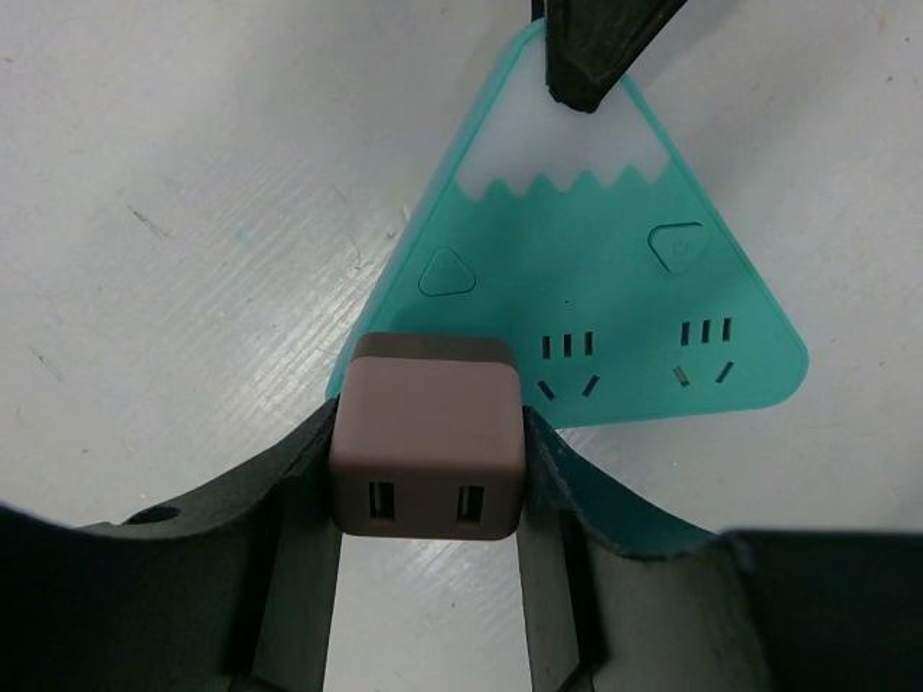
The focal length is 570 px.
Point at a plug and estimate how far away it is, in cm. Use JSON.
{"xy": [427, 446], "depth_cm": 10.9}
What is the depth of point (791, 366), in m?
0.17
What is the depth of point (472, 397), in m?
0.12
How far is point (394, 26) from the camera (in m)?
0.19
